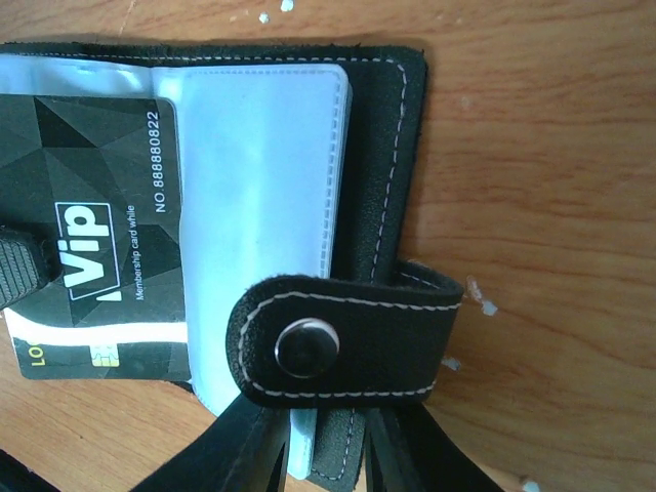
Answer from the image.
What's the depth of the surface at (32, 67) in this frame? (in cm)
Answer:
around 10.4 cm
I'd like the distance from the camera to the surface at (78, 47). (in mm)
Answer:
around 108 mm
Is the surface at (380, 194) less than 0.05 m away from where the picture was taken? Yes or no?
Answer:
no
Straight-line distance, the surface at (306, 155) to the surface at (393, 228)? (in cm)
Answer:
around 2.2 cm
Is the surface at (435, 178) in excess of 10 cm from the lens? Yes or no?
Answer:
no
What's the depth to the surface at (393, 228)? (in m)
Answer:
around 0.081 m
